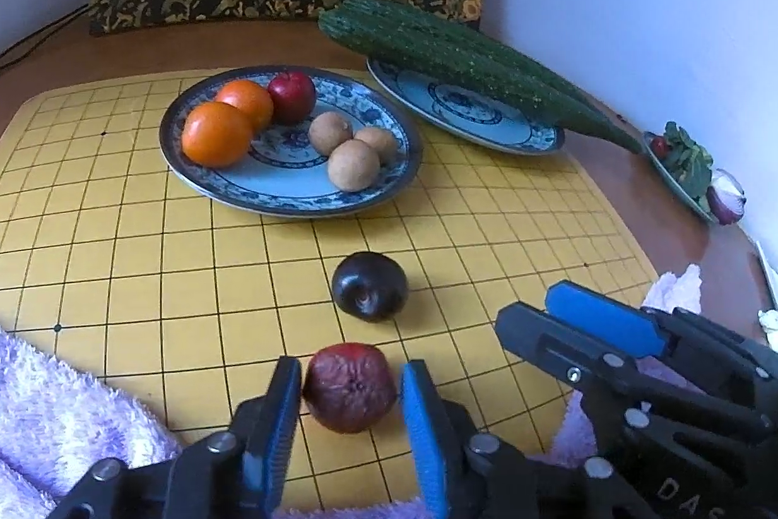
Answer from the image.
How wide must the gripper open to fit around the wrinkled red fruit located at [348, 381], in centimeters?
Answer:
2.8 cm, roughly.
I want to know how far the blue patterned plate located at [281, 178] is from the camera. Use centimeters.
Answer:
The blue patterned plate located at [281, 178] sits about 19.2 cm away.
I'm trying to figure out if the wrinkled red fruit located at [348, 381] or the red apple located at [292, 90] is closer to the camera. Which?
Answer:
The wrinkled red fruit is nearer the lens.
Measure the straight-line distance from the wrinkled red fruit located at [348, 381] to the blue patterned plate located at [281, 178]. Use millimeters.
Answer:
roughly 118 mm
